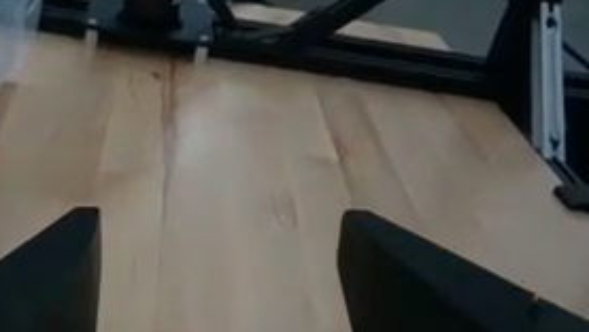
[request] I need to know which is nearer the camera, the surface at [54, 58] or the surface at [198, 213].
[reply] the surface at [198, 213]
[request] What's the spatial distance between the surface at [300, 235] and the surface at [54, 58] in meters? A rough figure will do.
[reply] 0.29 m
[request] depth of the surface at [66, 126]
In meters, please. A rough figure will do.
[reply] 0.51 m
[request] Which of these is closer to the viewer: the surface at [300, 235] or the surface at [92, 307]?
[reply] the surface at [92, 307]
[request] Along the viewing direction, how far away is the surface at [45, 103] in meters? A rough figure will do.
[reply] 0.52 m
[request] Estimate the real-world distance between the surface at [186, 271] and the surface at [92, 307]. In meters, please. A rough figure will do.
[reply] 0.31 m
